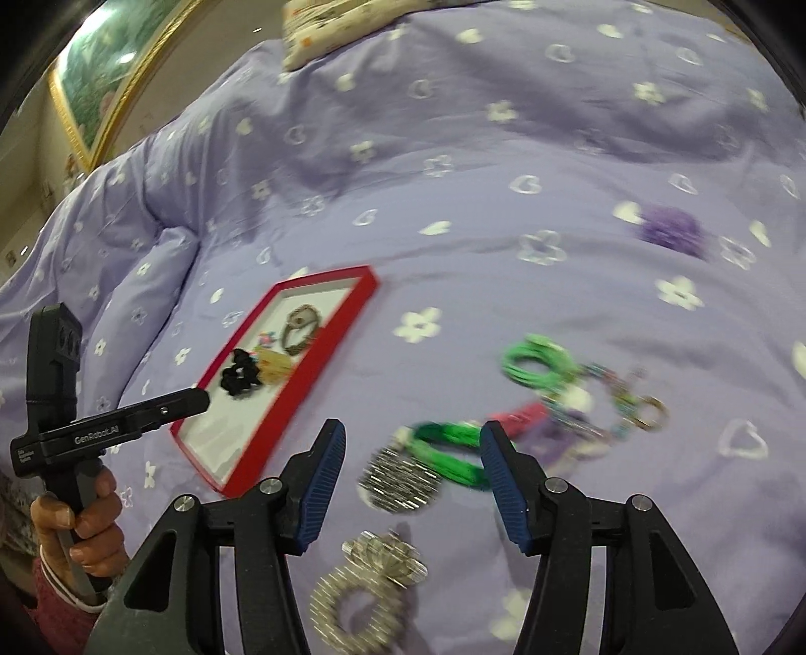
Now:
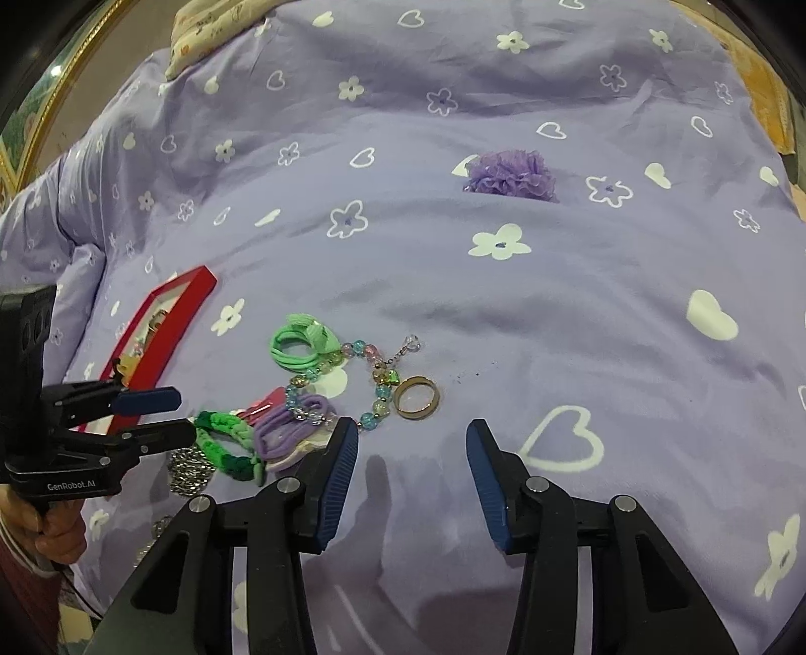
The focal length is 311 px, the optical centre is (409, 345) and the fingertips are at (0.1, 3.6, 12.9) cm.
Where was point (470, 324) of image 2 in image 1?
[679, 359]
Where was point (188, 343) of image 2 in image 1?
[360, 346]
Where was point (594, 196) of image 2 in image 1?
[725, 255]
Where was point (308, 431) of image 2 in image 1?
[574, 441]
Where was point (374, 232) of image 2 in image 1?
[573, 264]
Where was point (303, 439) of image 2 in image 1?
[569, 448]
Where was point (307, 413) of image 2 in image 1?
[580, 427]
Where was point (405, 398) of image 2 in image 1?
[643, 414]
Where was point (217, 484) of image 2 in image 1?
[453, 496]
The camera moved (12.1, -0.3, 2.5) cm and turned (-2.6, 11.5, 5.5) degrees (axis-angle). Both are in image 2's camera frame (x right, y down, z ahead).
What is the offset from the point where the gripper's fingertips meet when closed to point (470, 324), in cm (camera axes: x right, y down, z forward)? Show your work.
In image 1: (679, 359)
Lens distortion: too large to triangulate
Depth ≈ 17.0 cm
Right of the camera = (x − centre x) × depth ÷ focal length = (470 − 409) × 17.0 ÷ 311 = 3.3 cm
Down from the camera = (y − centre y) × depth ÷ focal length = (324 − 345) × 17.0 ÷ 311 = -1.1 cm
From the fingertips = (right, down, depth) − fingertips = (3.3, -1.1, 17.0) − (0.1, 3.6, 12.9) = (3.2, -4.7, 4.1) cm
If I closed now, would that point be between the fingertips? no
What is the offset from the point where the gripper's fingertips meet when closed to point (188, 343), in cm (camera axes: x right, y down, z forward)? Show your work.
In image 1: (360, 346)
Lens distortion: too large to triangulate
Depth ≈ 26.2 cm
Right of the camera ≈ -22.9 cm
Down from the camera ≈ -0.2 cm
From the fingertips = (right, down, depth) − fingertips = (-22.9, -0.2, 26.2) − (0.1, 3.6, 12.9) = (-23.0, -3.8, 13.3) cm
If I closed now, would that point be between the fingertips? no
